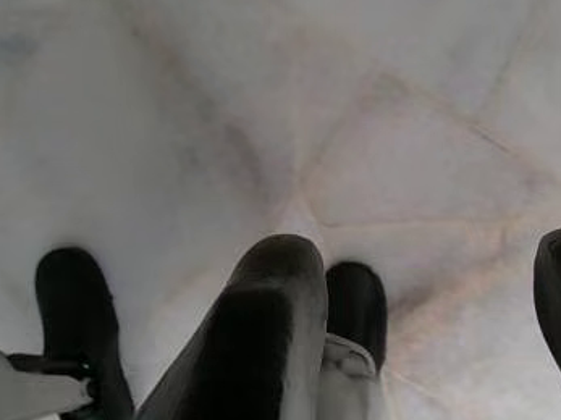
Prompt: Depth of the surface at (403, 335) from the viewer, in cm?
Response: 63.4cm

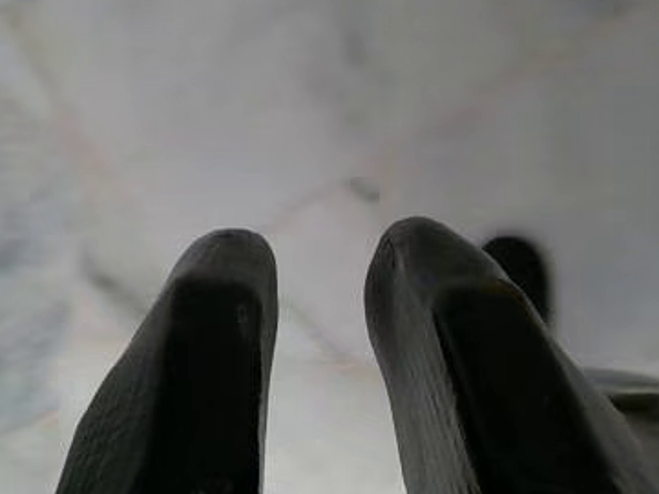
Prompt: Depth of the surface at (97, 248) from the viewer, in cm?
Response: 73.6cm

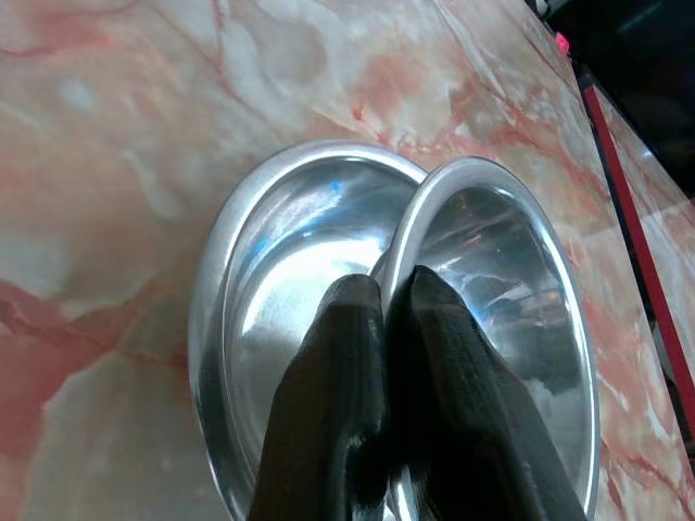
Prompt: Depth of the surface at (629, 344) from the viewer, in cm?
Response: 41.4cm

